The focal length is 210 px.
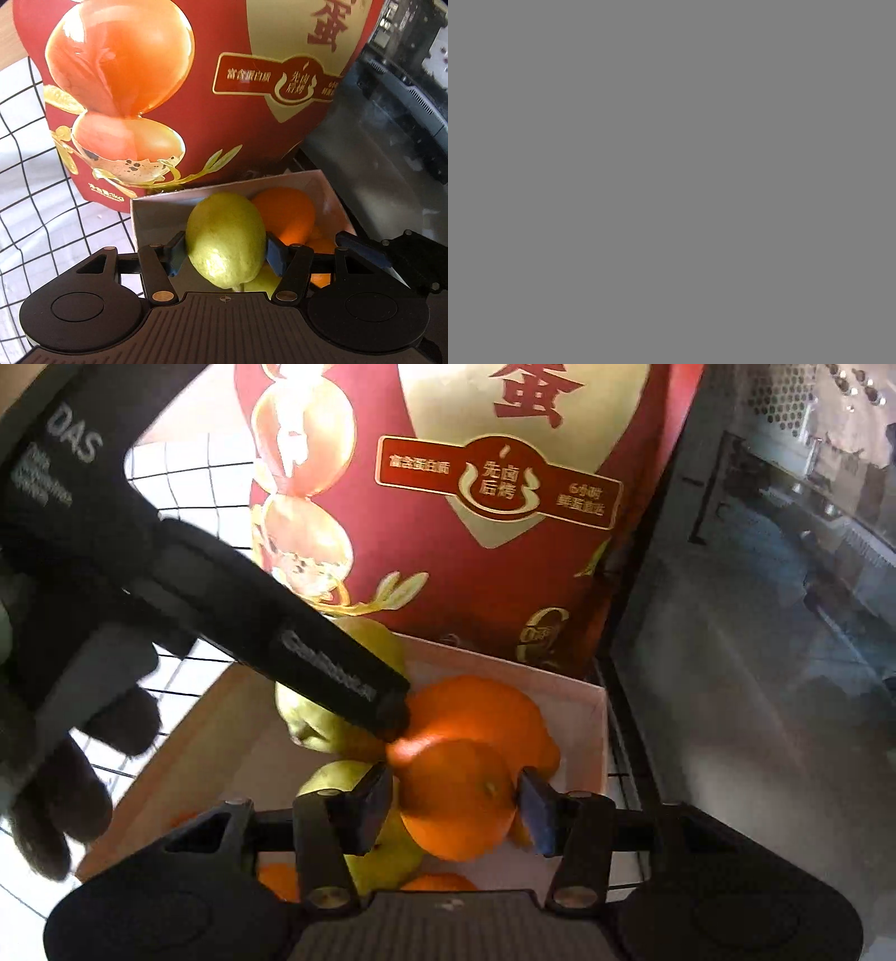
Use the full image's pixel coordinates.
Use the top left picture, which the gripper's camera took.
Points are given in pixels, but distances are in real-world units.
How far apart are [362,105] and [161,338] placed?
1.055 feet

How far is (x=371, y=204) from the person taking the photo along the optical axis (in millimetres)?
204

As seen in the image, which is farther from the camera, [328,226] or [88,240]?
[328,226]

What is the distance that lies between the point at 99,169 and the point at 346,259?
6.76 inches

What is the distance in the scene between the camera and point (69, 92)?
0.297ft

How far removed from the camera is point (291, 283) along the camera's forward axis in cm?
6.7

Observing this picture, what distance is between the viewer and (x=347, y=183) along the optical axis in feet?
0.748

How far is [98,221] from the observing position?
0.193 metres

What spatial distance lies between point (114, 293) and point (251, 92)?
123 millimetres

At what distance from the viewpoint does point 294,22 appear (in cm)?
8.4

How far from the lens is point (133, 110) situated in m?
0.105

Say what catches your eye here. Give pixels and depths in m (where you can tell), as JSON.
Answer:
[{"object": "open white box", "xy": [145, 221], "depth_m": 0.174}, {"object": "thin black grid", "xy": [22, 162]}, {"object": "yellow-green fruit", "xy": [226, 242], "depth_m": 0.118}]

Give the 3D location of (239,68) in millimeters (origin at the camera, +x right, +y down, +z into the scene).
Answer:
(8, -63, 101)

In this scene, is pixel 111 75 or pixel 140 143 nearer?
pixel 111 75

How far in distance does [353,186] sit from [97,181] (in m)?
0.275

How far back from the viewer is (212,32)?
0.080 m

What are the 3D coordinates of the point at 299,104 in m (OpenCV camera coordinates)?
(0.056, -0.060, 0.140)

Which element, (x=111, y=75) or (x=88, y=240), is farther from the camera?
(x=88, y=240)
